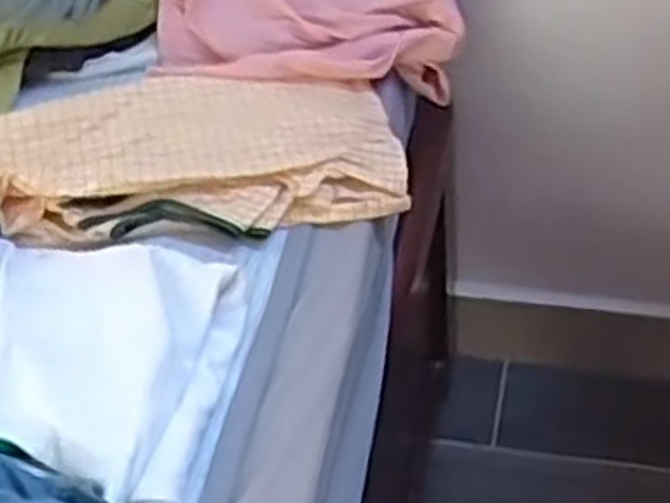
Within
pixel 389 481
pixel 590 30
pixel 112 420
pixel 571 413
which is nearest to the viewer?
pixel 112 420

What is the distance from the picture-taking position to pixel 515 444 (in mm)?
1241

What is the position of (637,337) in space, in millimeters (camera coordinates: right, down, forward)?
(380, 109, 1248)

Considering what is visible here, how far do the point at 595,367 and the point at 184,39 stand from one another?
722 mm

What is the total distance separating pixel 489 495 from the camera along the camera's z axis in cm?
115.3

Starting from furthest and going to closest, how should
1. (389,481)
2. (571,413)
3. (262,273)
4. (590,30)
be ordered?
1. (571,413)
2. (389,481)
3. (590,30)
4. (262,273)

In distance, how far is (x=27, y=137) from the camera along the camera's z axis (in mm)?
763

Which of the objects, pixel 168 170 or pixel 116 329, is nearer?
pixel 116 329

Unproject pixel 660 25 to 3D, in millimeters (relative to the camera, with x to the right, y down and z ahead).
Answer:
(327, -228, 993)

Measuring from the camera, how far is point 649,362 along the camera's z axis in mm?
1273

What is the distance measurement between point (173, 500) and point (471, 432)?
0.737 metres

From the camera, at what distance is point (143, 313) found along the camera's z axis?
638mm

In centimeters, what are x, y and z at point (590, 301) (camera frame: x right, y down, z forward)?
(31.3, 6.1, 122.3)

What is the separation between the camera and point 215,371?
0.630 metres

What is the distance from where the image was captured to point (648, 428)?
1.268 m

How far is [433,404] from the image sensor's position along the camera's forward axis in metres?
1.215

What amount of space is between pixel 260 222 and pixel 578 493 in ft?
2.020

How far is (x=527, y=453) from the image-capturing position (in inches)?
47.91

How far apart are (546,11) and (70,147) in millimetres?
477

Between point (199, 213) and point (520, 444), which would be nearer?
point (199, 213)

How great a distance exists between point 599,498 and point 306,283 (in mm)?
608

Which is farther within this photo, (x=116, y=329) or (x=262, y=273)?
(x=262, y=273)

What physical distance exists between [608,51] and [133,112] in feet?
1.663
